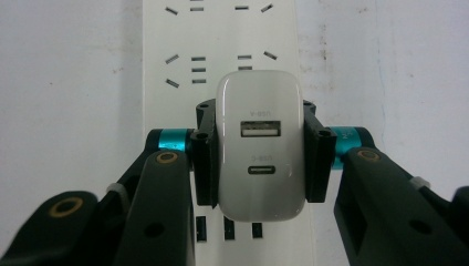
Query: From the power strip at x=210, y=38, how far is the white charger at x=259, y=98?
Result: The distance is about 5.9 cm.
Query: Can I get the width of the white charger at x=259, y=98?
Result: About 3.2 cm.
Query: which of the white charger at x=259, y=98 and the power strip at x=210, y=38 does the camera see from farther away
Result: That would be the power strip.
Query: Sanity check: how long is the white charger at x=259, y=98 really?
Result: I'd guess 5.9 cm.
